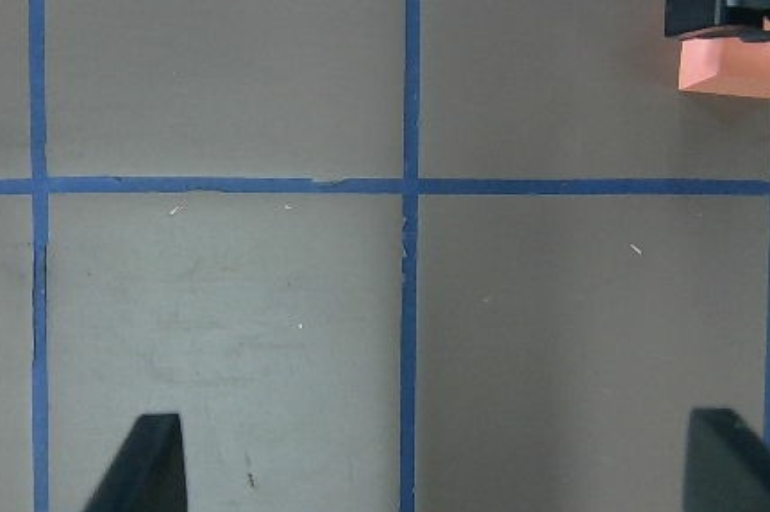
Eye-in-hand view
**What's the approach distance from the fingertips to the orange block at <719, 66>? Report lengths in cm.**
34.0 centimeters

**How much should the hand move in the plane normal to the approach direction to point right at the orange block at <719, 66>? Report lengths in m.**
0.177 meters to the right, then 0.062 meters up

